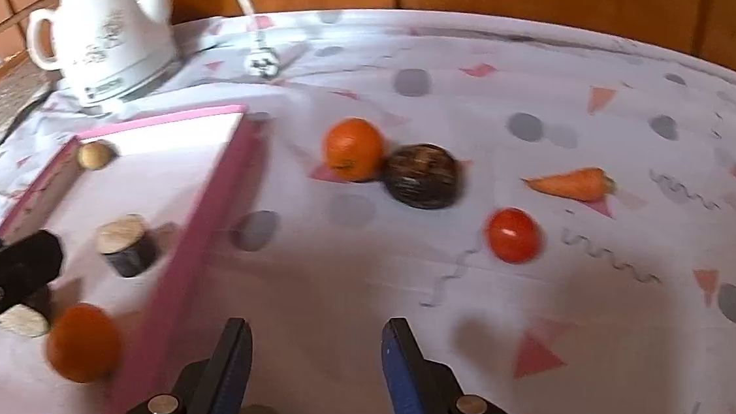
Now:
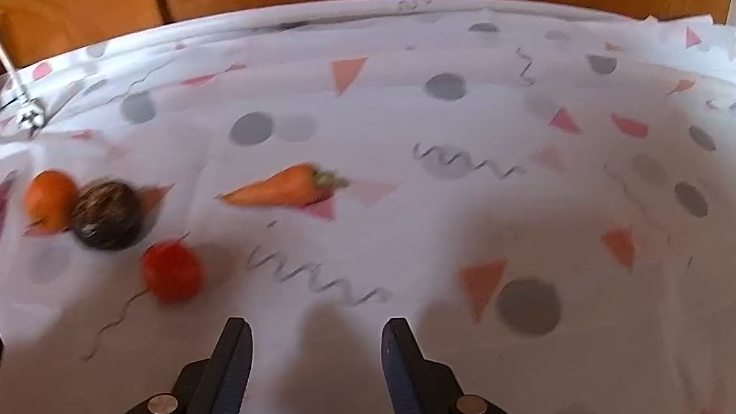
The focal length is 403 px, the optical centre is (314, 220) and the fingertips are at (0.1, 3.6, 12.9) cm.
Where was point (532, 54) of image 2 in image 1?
[721, 114]
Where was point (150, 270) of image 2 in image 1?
[508, 230]
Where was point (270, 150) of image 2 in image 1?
[547, 149]
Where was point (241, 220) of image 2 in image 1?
[544, 203]
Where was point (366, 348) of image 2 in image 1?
[653, 317]
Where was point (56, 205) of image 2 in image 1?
[368, 154]
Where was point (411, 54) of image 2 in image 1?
[633, 92]
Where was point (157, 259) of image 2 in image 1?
[510, 222]
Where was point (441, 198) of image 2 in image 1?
[675, 216]
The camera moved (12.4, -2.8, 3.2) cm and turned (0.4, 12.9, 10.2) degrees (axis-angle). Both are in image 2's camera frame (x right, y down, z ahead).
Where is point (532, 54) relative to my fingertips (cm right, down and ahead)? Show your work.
Same point in image 1: (721, 114)
Lens distortion: too large to triangulate
Estimated depth: about 24.4 cm
Right of the camera: about 15.9 cm
Down from the camera: about -12.1 cm
From the fingertips = (right, down, depth) - fingertips = (15.9, -12.1, 24.4) - (0.1, 3.6, 12.9) = (15.8, -15.7, 11.5) cm
Between the fingers? no
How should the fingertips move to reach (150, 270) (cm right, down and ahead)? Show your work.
Same point in image 1: (508, 230)
Lens distortion: too large to triangulate
Estimated depth: about 17.0 cm
Right of the camera: about -7.4 cm
Down from the camera: about 2.2 cm
From the fingertips = (right, down, depth) - fingertips = (-7.4, 2.2, 17.0) - (0.1, 3.6, 12.9) = (-7.5, -1.4, 4.1) cm
Between the fingers? no
